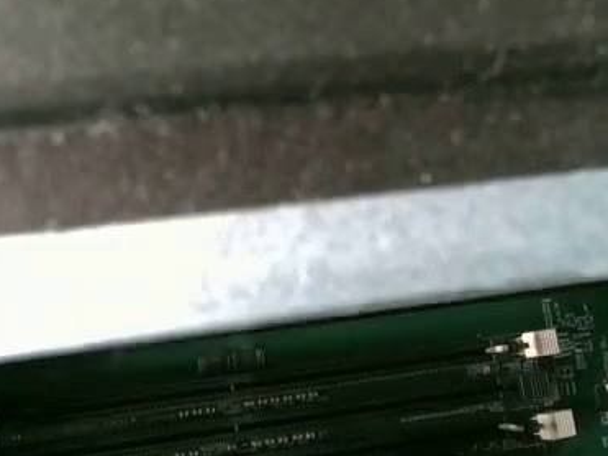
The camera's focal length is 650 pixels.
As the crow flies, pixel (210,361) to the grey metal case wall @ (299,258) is 15.0 centimetres.
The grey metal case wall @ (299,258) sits 2.9 centimetres from the camera.
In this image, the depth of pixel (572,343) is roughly 18.2 centimetres.
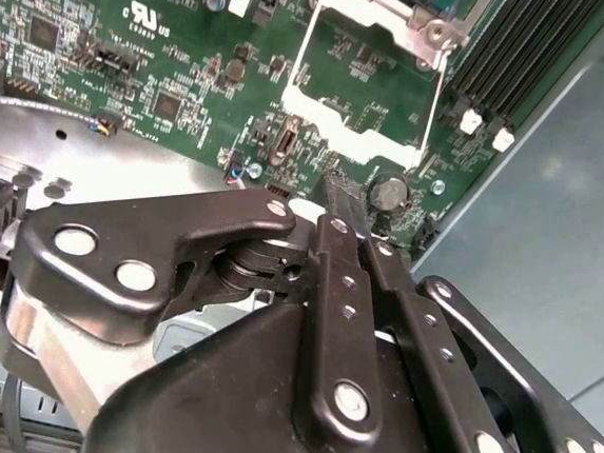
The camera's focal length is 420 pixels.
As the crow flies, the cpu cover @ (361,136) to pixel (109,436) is 18.6 centimetres.
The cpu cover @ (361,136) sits 21.4 centimetres from the camera.
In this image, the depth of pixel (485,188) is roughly 22.3 centimetres.
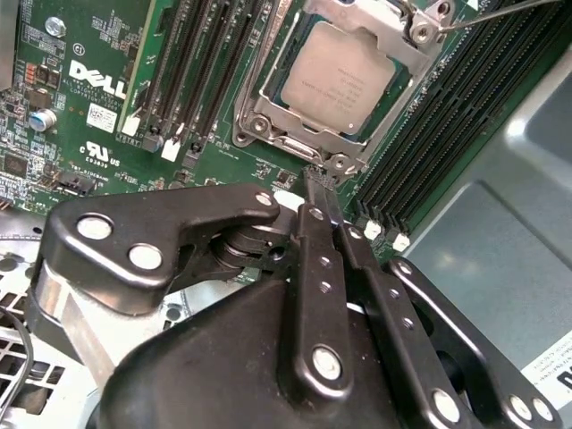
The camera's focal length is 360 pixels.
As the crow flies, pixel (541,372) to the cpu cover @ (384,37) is 14.3 centimetres.
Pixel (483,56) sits 16.4 centimetres from the camera.
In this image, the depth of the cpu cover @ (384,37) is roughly 15.1 centimetres.
